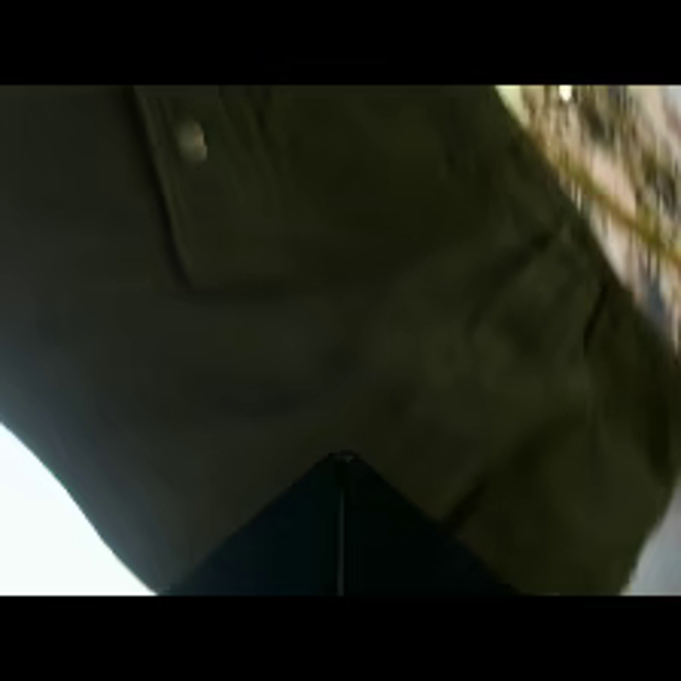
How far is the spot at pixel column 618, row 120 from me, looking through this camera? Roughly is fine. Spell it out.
Twenty-one inches.
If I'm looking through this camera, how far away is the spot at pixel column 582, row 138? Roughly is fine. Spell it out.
Twenty inches.
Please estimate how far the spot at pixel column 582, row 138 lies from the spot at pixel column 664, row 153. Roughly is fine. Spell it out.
Three inches.
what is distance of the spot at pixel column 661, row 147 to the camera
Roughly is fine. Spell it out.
Twenty-one inches.
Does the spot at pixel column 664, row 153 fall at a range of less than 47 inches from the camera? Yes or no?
Yes.
